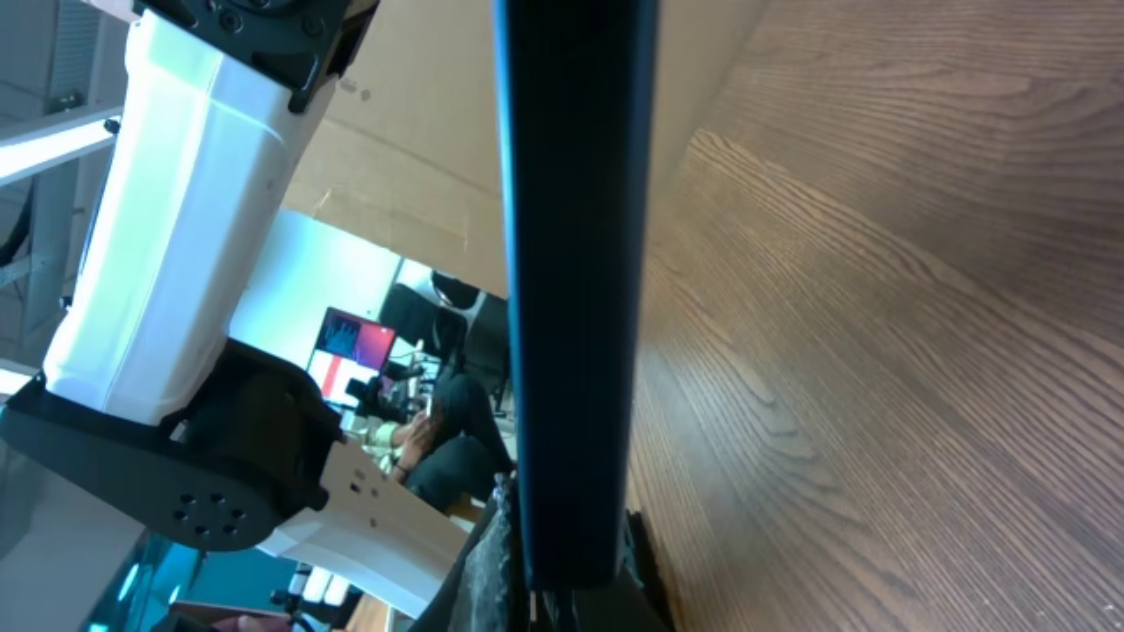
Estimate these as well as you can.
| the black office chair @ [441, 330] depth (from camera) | 380.0 cm |
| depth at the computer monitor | 287.2 cm |
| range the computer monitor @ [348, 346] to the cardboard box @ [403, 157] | 223.2 cm |
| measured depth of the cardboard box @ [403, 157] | 83.7 cm |
